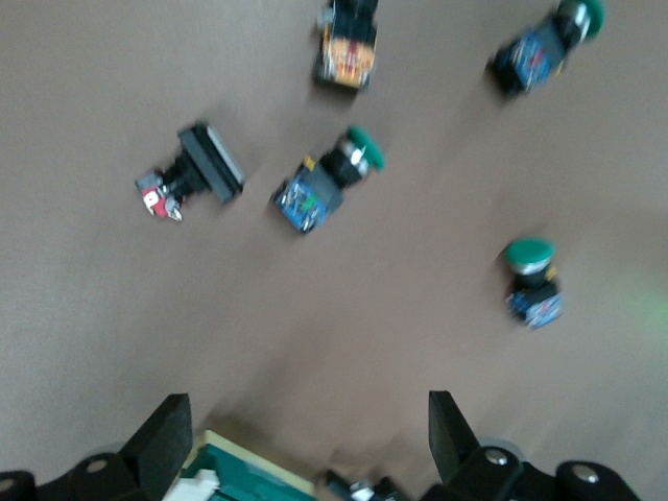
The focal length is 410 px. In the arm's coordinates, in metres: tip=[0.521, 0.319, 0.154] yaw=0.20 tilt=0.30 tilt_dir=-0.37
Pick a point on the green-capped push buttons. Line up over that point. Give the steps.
Green-capped push buttons: pixel (329, 188)
Where the gripper would land: (268, 276)
Offset right in the image ≈ 0.041 m
Offset up in the image ≈ 0.068 m
Image right, in the arm's axes = (cos(yaw), sin(yaw)) = (cos(0.20), sin(0.20)) = (0.980, 0.199)
Image up, in the arm's axes = (-sin(yaw), cos(yaw)) = (-0.199, 0.980)
Move = offset right × image right + offset up × image up = 0.041 × (0.980, 0.199) + 0.068 × (-0.199, 0.980) = (0.027, 0.075) m
New position = tip + move = (0.521, 0.319) + (0.027, 0.075) = (0.548, 0.394) m
Distance to move = √(0.027² + 0.075²) = 0.080 m
Lined up to begin with (within 0.02 m)? 0.080 ≥ 0.02, so no
